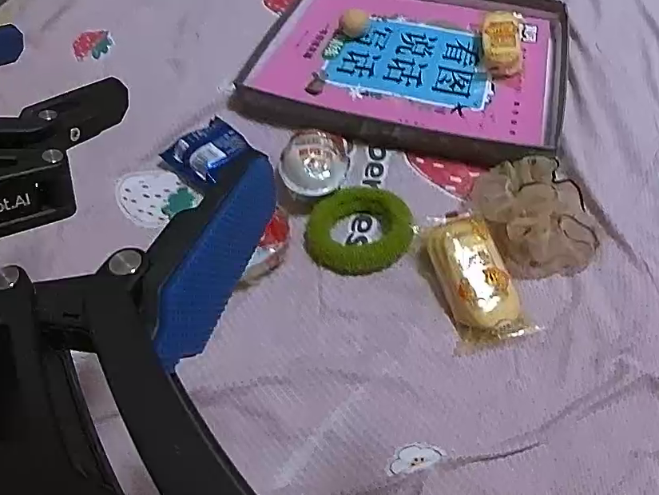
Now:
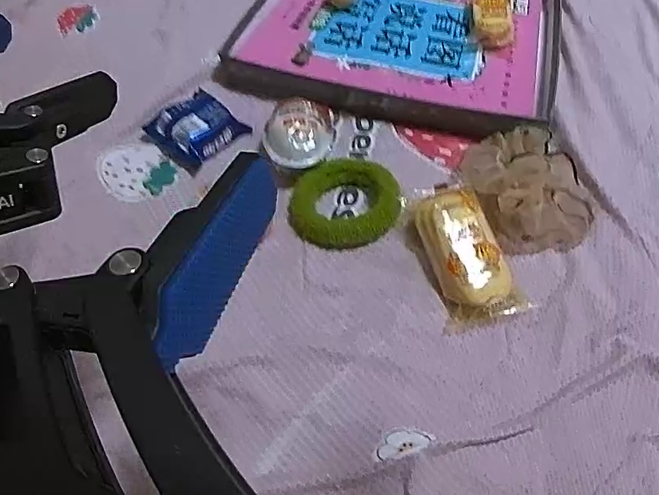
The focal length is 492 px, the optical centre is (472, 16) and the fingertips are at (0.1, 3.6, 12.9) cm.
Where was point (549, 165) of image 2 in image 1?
[557, 192]
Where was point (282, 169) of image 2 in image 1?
[298, 197]
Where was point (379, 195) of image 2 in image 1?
[392, 223]
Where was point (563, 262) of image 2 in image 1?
[569, 286]
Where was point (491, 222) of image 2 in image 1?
[500, 249]
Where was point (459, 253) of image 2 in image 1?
[470, 279]
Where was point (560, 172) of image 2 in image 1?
[567, 199]
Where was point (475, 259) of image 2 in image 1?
[485, 284]
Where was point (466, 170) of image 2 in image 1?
[476, 198]
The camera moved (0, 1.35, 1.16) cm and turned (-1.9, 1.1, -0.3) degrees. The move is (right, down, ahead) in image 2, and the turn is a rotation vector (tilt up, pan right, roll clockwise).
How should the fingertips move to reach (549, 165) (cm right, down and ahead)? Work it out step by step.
Match in image 1: (557, 192)
Lens distortion: too large to triangulate
Depth by eye: about 33.6 cm
Right of the camera: about 5.5 cm
Down from the camera: about 10.6 cm
From the fingertips = (right, down, depth) - fingertips = (5.5, 10.6, 33.6) - (0.1, 3.6, 12.9) = (5.4, 7.0, 20.7) cm
Would closing now pinch that exact spot? no
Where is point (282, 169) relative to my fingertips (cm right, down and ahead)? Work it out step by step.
Match in image 1: (298, 197)
Lens distortion: too large to triangulate
Depth by eye: about 32.8 cm
Right of the camera: about -13.9 cm
Down from the camera: about 11.2 cm
From the fingertips = (right, down, depth) - fingertips = (-13.9, 11.2, 32.8) - (0.1, 3.6, 12.9) = (-14.0, 7.6, 19.9) cm
Would closing now pinch that exact spot? no
